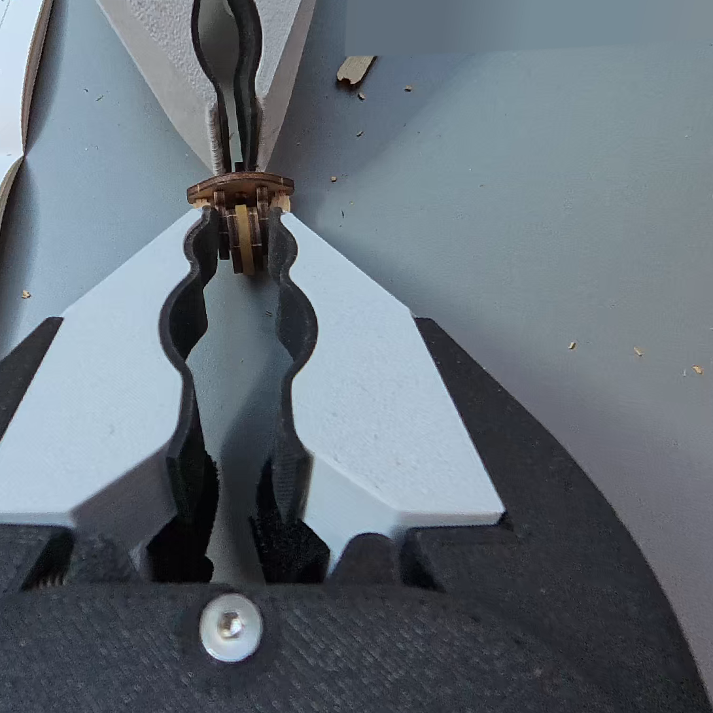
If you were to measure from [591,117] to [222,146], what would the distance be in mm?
122

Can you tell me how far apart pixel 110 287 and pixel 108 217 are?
7.7 centimetres

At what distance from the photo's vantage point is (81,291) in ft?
0.49

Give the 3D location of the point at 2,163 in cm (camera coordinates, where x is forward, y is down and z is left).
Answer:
(15.0, -6.5, 12.0)

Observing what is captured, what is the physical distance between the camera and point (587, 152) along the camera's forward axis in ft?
0.58

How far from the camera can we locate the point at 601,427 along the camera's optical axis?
16.1cm

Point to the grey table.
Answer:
[572,244]

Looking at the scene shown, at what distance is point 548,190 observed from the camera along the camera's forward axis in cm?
17.2

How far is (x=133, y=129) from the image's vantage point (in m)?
0.16

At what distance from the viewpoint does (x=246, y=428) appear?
0.492 ft

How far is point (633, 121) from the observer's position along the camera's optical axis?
0.18 m

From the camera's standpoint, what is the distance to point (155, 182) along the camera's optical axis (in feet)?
0.52

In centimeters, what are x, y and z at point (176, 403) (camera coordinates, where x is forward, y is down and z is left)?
(7.7, 0.7, 2.7)
